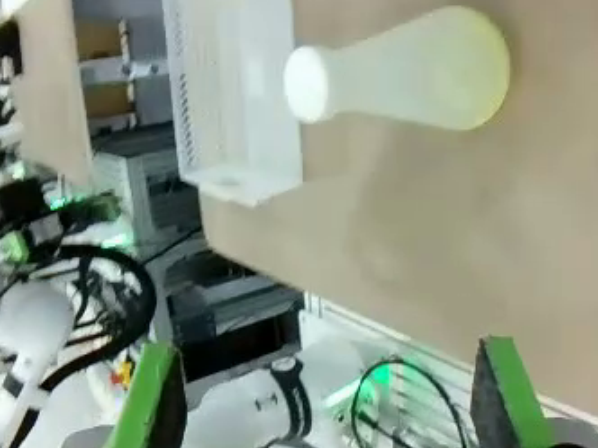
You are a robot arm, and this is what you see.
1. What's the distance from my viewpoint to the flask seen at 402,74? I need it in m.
Estimated at 0.432 m.
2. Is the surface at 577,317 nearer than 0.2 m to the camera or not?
No
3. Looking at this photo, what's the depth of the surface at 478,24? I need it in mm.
Looks like 484 mm.
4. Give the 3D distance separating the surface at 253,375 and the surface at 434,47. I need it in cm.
That's roughly 63.5 cm.
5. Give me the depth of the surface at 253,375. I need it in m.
The depth is 0.951 m.
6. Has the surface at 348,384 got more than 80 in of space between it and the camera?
No
